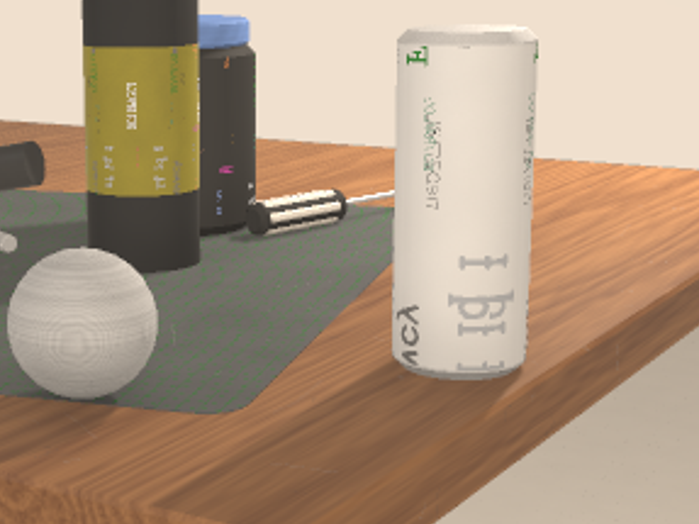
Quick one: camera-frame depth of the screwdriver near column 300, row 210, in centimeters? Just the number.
90.5
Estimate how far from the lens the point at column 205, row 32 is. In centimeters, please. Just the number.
86.9
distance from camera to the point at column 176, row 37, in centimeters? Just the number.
78.2
